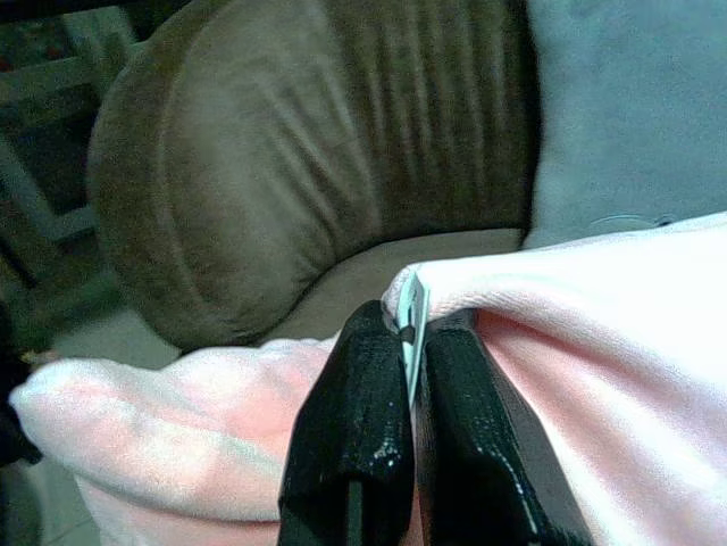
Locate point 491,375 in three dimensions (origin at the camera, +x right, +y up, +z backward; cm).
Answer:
(1.9, -1.6, -7.0)

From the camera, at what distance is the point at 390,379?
68mm

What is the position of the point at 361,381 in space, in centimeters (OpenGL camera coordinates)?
(-0.1, -1.6, -6.7)

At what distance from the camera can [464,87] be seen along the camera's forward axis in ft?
1.932

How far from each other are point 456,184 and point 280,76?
10.45 inches

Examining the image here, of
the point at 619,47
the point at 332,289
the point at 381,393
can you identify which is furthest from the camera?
the point at 332,289

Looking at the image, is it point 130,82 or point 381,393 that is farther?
point 130,82

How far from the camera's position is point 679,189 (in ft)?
1.420

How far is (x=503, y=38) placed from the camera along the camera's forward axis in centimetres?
57.3

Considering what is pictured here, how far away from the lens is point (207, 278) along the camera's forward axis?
18.61 inches

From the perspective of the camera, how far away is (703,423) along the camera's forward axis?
8.9 centimetres

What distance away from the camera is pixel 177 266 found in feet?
1.494

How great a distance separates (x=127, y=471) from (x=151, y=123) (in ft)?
1.410

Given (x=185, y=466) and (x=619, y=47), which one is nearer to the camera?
(x=185, y=466)

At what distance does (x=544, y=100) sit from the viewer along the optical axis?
0.514 metres

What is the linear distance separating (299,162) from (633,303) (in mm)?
492

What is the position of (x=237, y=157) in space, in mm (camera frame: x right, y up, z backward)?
(-137, 121, -492)

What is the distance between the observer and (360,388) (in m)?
0.066

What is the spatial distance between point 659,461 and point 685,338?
0.083 ft

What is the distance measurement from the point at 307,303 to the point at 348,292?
2.06 inches

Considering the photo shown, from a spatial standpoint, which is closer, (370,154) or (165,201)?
(165,201)

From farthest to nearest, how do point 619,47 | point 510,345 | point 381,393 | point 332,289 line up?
point 332,289
point 619,47
point 510,345
point 381,393

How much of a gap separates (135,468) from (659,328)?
11.8 centimetres
